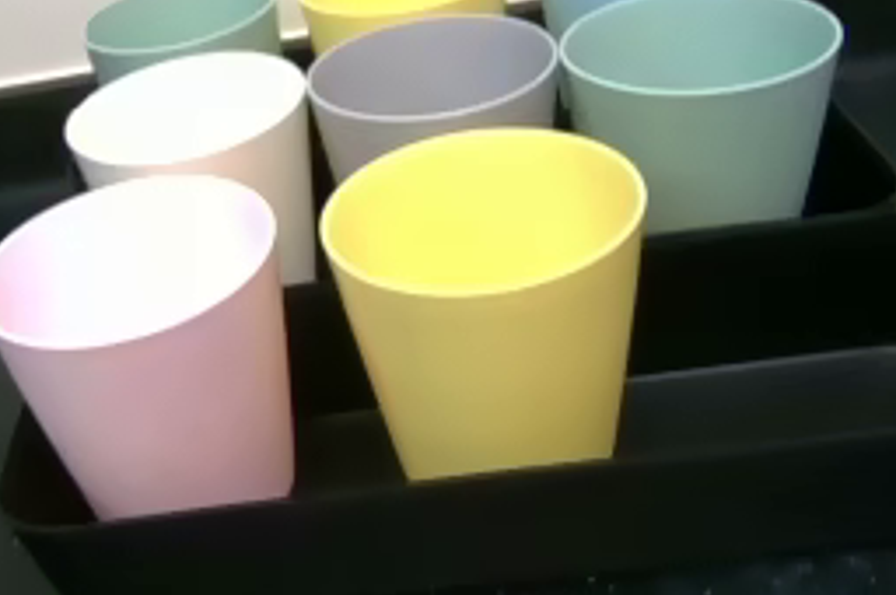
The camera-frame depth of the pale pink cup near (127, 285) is 312mm.
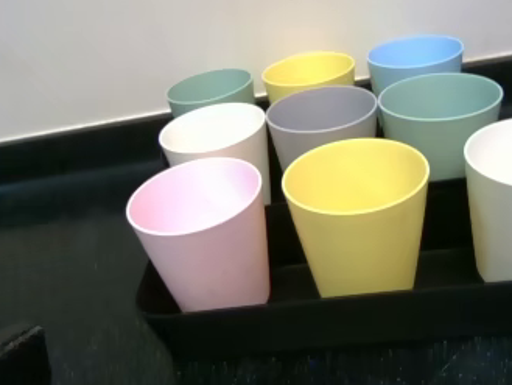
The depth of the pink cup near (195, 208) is 317mm.
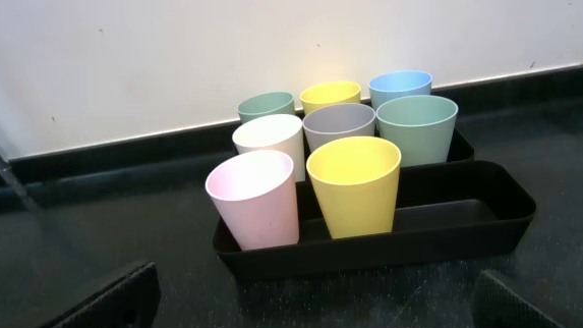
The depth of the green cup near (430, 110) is 362mm.
